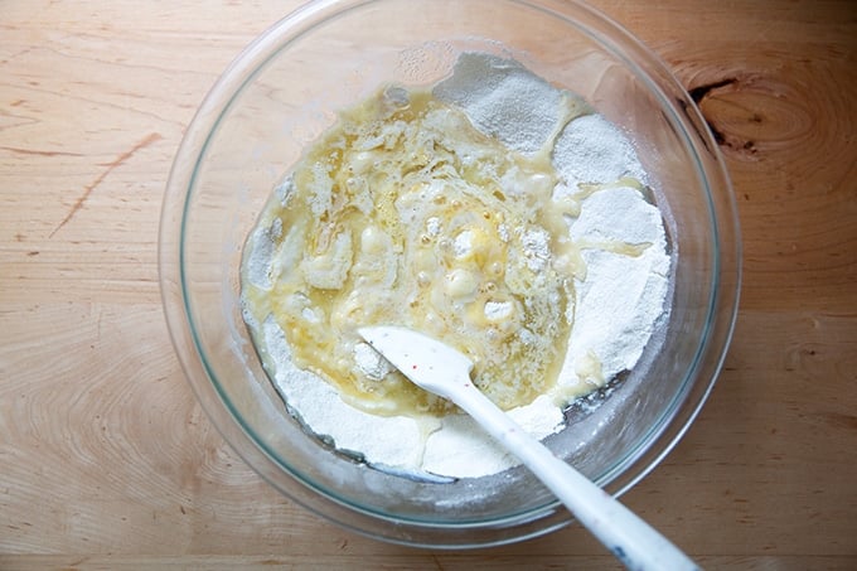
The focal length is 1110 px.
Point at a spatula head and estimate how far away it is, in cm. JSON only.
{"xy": [420, 357], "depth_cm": 57.7}
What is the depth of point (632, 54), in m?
0.575
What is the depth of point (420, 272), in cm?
60.9
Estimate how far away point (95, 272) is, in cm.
59.6
